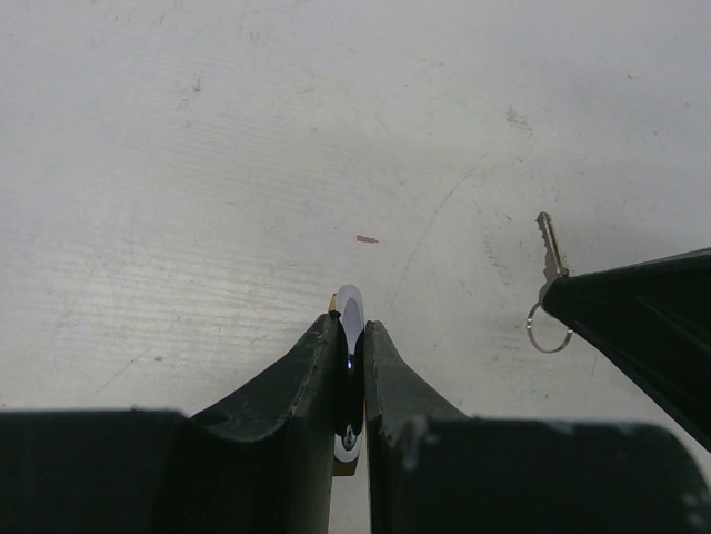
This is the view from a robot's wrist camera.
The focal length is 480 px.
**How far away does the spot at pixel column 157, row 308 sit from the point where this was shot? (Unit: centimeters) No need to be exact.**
~24 centimeters

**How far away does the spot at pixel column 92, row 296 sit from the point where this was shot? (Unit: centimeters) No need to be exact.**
~24 centimeters

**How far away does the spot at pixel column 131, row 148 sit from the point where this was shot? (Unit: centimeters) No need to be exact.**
~26 centimeters

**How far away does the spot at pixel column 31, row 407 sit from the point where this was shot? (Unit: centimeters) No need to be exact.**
~23 centimeters

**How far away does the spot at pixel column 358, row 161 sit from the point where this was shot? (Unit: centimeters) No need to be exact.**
~28 centimeters

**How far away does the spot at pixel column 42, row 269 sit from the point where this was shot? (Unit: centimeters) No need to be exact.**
~24 centimeters

